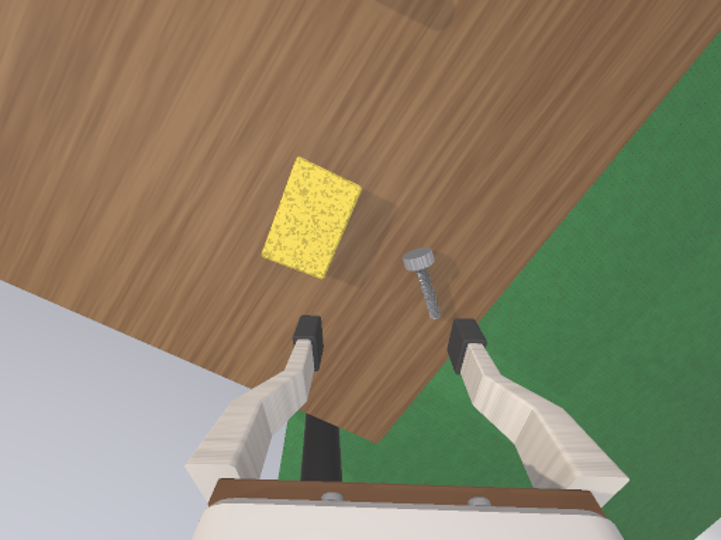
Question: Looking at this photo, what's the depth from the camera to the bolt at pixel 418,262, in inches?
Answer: 9.3 inches.

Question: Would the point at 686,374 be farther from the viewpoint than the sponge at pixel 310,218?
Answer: Yes.

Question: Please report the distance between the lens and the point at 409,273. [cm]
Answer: 26.9 centimetres.

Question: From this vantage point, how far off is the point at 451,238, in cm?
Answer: 26.4 centimetres.

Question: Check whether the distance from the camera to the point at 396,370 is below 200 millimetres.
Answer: No.

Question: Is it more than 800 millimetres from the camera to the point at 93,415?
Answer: No.

